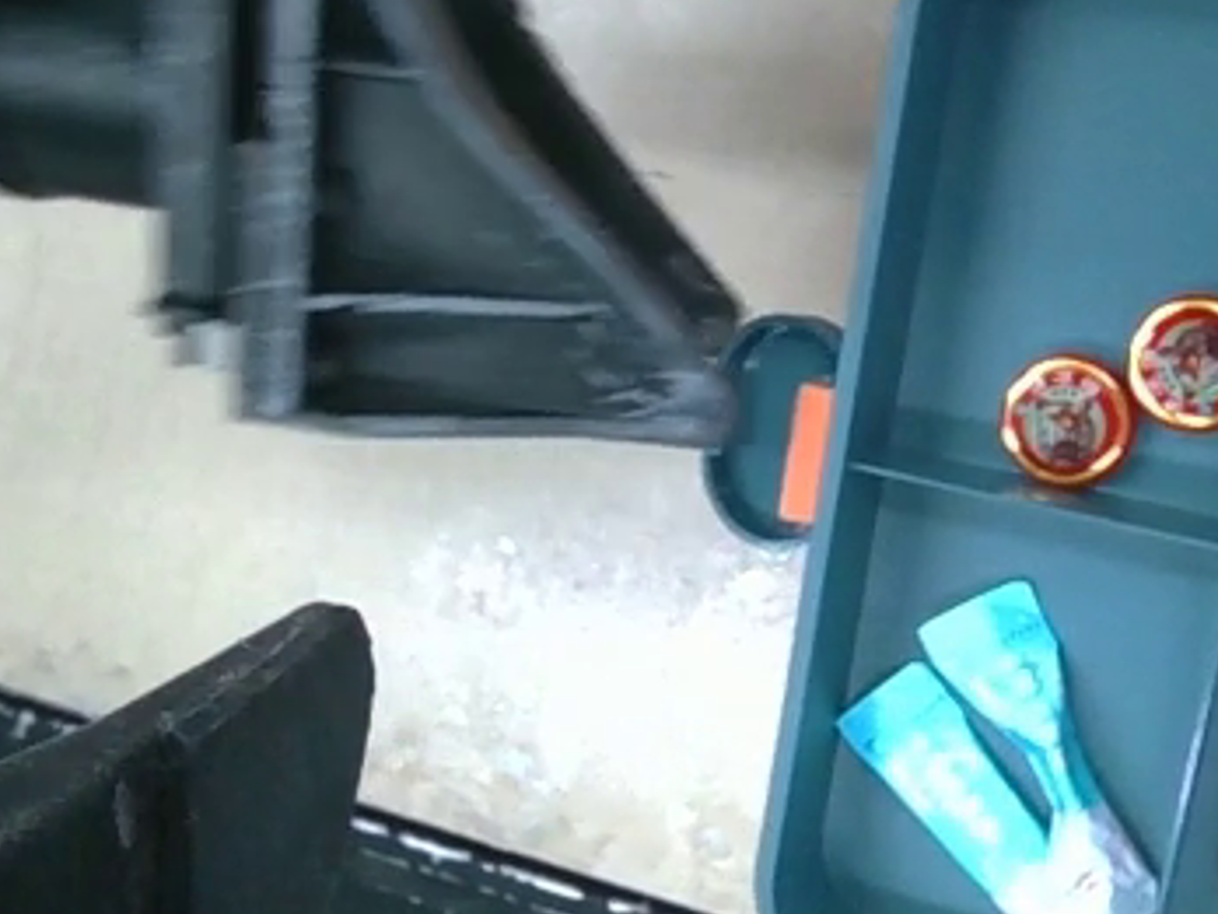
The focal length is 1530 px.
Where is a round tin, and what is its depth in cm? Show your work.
Location: (1065, 418)
Edge pixels: (1008, 393), (1124, 451)
Apparent size = √((1124 − 1008)² + (451 − 393)²) = 130 px
True size ≈ 2.5 cm
Depth = focal length × true size ÷ apparent size = 1530 × 2.5 ÷ 130 = 29.4 cm
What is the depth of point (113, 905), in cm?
9.6
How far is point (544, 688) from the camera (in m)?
0.468
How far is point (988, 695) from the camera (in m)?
0.305
